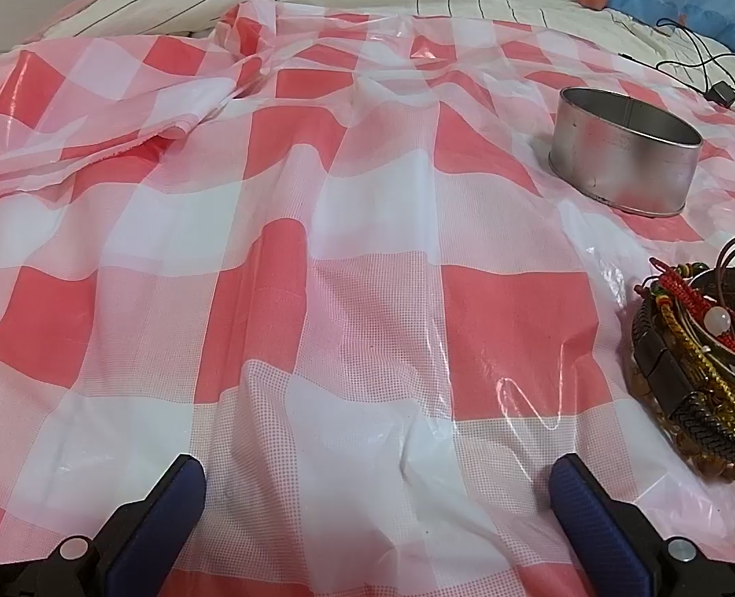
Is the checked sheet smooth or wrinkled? Wrinkled
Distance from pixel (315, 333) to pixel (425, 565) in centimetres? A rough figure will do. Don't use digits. Seven centimetres
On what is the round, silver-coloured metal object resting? The round metal object is resting on a red-and-white checked plastic sheet.
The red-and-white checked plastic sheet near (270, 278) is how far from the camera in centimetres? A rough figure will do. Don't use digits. Twelve centimetres
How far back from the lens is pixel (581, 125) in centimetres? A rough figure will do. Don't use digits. Twenty centimetres
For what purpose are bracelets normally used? Worn on the wrist as jewellery
